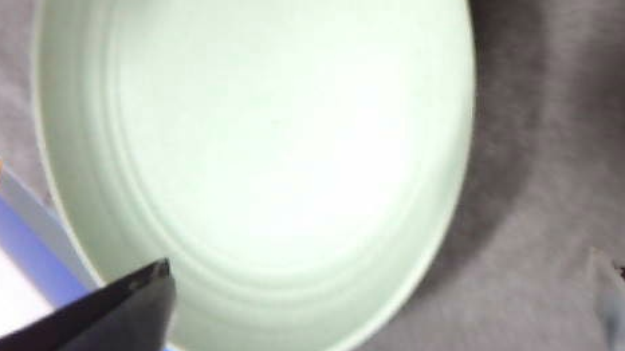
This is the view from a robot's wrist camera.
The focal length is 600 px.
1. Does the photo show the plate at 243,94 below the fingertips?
no
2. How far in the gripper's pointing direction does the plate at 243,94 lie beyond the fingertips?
4.2 inches
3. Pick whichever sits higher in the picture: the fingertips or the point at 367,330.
the fingertips
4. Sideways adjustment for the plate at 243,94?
2.2 inches left
